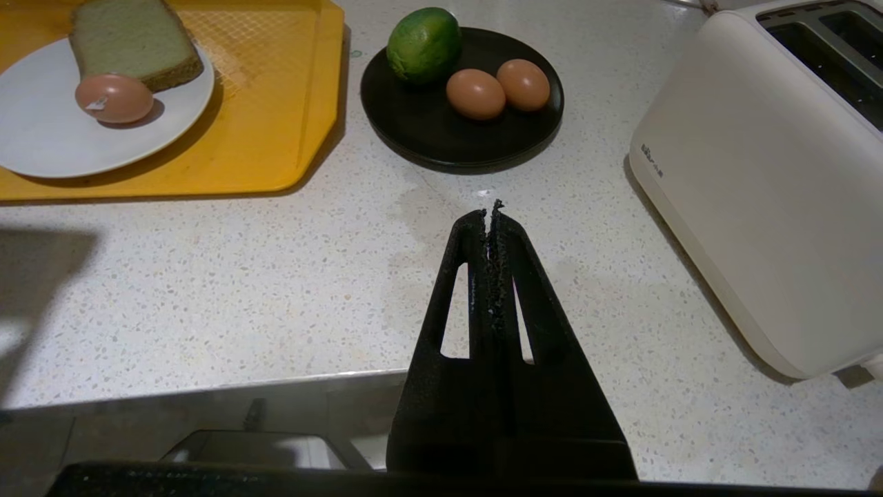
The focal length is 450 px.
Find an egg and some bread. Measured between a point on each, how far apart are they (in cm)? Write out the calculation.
Egg: at (477, 97), depth: about 41.1 cm
Bread: at (130, 39), depth: about 43.3 cm
Offset in the image plane: about 34.6 cm
Depth offset = 43.3 - 41.1 = 2.2 cm
Total distance = sqrt(offset in the image plane^2 + depth offset^2) = sqrt(34.6^2 + 2.2^2) = 34.7 cm
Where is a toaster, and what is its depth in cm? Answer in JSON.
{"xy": [755, 154], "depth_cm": 28.1}
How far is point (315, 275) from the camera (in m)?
0.35
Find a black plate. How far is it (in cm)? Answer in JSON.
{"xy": [452, 143], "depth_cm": 42.1}
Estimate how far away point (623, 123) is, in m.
0.46
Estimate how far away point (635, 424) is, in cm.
31.2
